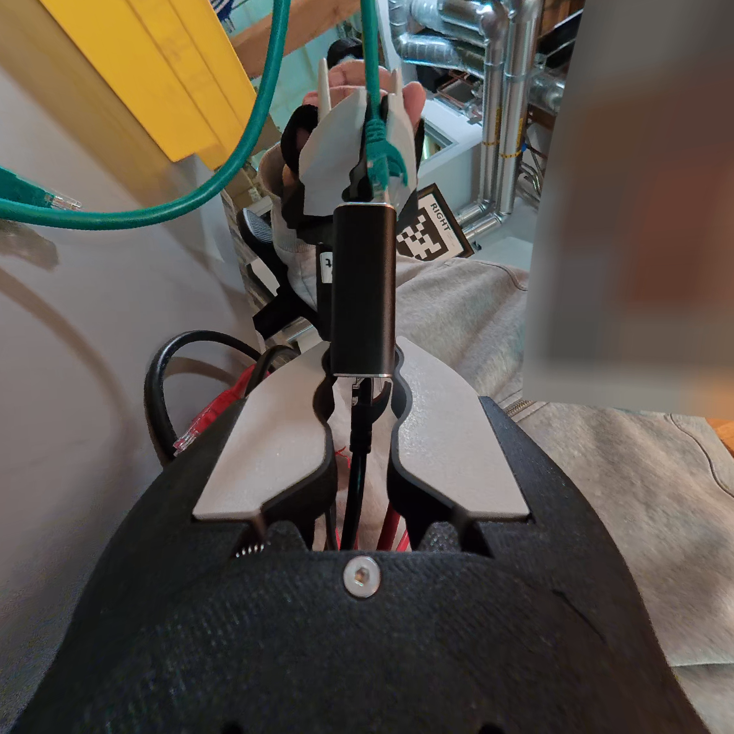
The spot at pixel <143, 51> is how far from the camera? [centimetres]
23.9
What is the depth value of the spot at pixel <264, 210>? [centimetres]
317.2
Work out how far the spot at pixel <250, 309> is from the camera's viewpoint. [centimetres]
29.8
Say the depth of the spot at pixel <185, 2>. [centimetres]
22.5
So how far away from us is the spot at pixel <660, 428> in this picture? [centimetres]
27.6
